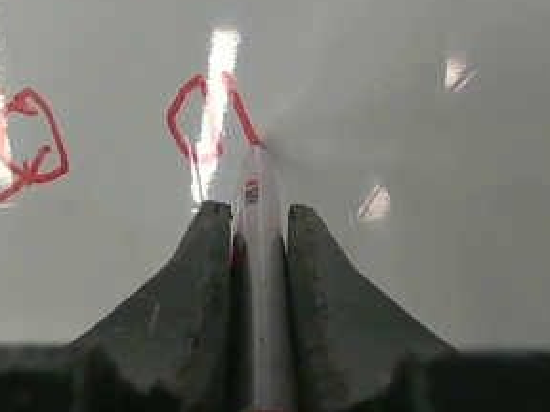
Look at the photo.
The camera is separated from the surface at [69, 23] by 20.4cm.
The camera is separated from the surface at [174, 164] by 21.1cm.
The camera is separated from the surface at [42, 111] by 21.6cm.
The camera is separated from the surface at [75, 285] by 23.6cm.
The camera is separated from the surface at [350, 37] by 18.6cm.
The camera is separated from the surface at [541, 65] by 17.9cm.
